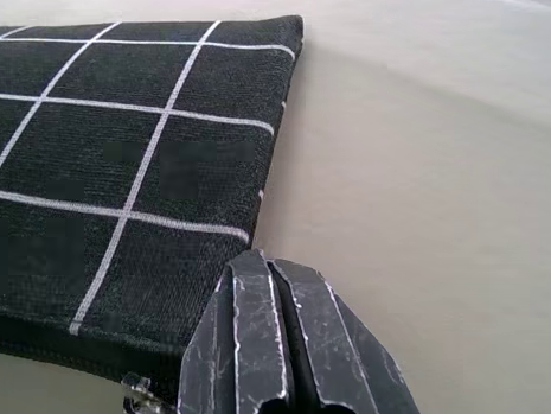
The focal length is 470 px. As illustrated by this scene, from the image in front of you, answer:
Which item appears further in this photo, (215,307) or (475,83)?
(475,83)

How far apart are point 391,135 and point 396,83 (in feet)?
0.078

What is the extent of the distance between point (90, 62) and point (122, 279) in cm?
8.6

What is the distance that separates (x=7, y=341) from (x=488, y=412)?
0.326 feet

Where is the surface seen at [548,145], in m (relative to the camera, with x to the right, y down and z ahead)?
(0.075, -0.017, 0.137)

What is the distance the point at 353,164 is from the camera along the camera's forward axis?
0.432ft

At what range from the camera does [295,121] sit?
14.2cm

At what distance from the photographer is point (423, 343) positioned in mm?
102

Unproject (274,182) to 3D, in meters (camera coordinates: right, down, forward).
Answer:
(-0.001, -0.007, 0.128)

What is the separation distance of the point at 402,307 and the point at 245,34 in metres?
0.104

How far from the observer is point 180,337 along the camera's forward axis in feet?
0.286

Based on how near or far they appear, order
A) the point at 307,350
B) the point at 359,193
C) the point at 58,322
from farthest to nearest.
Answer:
the point at 359,193 > the point at 58,322 > the point at 307,350

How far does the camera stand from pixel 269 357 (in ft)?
0.205

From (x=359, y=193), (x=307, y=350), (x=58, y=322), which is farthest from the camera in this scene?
(x=359, y=193)

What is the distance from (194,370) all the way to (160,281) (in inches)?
1.47

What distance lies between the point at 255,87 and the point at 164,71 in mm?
30

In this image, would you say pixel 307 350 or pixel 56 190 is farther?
pixel 56 190

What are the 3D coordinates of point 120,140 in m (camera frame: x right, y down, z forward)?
(-0.043, -0.018, 0.126)

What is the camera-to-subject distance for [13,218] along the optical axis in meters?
0.110

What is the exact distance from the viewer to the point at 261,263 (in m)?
0.085

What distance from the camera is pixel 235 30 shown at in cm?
16.3

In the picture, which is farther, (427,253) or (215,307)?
(427,253)

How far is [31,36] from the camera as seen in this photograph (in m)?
0.167
